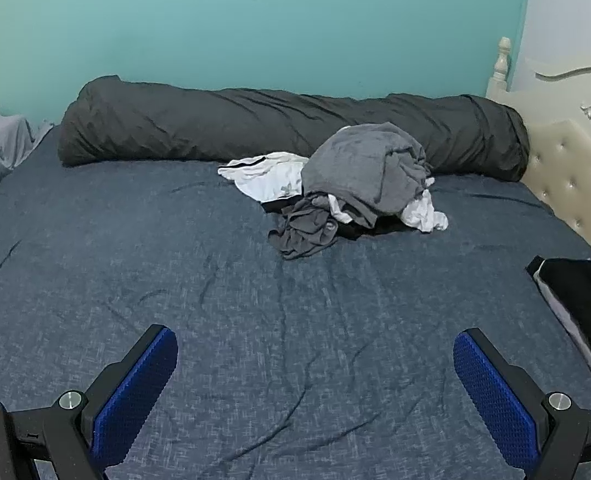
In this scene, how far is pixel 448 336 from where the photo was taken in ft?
1.905

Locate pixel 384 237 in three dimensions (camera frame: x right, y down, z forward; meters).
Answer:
(0.224, -0.006, 0.831)

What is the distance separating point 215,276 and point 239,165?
46.9 cm

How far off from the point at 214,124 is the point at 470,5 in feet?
3.770

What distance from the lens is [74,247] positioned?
673mm

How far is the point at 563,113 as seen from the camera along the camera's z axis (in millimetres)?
835

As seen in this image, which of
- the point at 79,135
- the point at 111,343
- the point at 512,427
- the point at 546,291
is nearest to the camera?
the point at 512,427

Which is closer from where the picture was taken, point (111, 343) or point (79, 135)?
point (111, 343)

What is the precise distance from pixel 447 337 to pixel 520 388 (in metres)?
0.578

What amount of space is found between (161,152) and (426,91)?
1.077m

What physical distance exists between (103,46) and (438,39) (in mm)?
1375

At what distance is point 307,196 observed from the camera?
85.8 centimetres

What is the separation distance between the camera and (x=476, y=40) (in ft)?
3.609

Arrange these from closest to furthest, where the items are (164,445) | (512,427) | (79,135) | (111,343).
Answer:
(512,427)
(164,445)
(111,343)
(79,135)

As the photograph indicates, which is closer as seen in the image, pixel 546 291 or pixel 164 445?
pixel 164 445

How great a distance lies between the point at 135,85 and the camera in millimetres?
1043

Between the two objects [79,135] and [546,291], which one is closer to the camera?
[546,291]

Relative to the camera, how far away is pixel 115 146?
3.154 ft

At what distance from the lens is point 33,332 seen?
467 mm

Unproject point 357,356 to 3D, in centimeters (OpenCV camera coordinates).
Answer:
(10.3, 19.8, 54.2)

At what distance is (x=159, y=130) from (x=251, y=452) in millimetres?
936

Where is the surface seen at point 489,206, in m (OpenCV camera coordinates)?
(0.641, -0.106, 0.979)

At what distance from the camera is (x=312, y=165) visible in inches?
34.43
